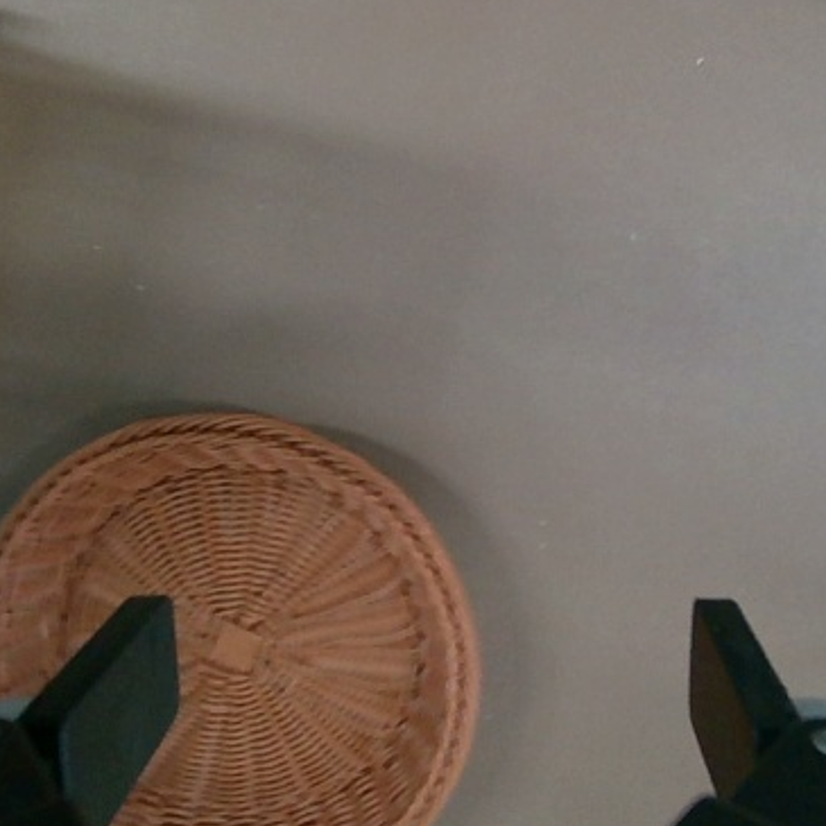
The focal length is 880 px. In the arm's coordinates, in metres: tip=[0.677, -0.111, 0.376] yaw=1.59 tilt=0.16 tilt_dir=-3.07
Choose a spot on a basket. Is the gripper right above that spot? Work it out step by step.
Basket: at (252, 612)
Spot straight below the gripper: (488, 406)
Error right in the image ≈ -0.143 m
Error up in the image ≈ -0.120 m
Image right, in the arm's axes = (cos(yaw), sin(yaw)) = (cos(1.59), sin(1.59)) = (-0.019, 1.000)
Image up, in the arm's axes = (-sin(yaw), cos(yaw)) = (-1.000, -0.019)
Move = error right × image right + error up × image up = -0.143 × (-0.019, 1.000) + (-0.120) × (-1.000, -0.019) = (0.123, -0.141) m
Target = tip + move = (0.677, -0.111) + (0.123, -0.141) = (0.800, -0.252) m
Distance to move = √(0.123² + (-0.141)²) = 0.187 m
Lined up (within 0.02 m)? 0.187 ≥ 0.02, so no
